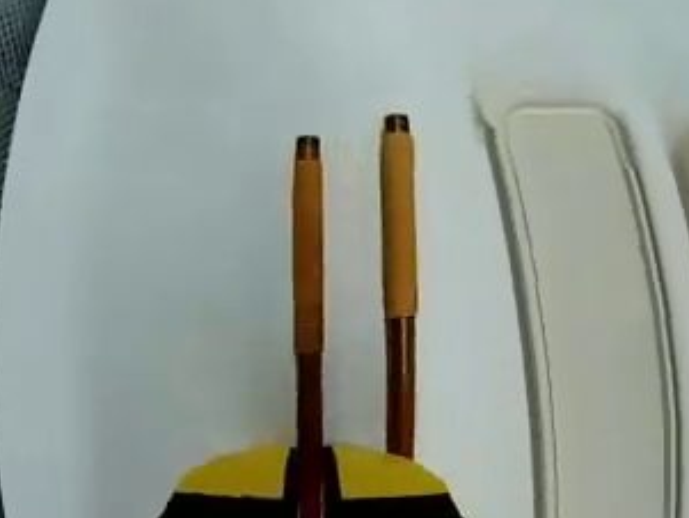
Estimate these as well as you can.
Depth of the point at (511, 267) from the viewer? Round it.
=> The distance between the lens and the point at (511, 267) is 14 cm.
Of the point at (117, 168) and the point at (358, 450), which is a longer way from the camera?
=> Ranking the point at (117, 168) and the point at (358, 450) by depth, the farther comes out as the point at (117, 168).
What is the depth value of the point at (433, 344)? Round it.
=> Along the camera's viewing axis, the point at (433, 344) is 13 cm out.
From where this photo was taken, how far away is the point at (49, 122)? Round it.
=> The depth of the point at (49, 122) is 14 cm.
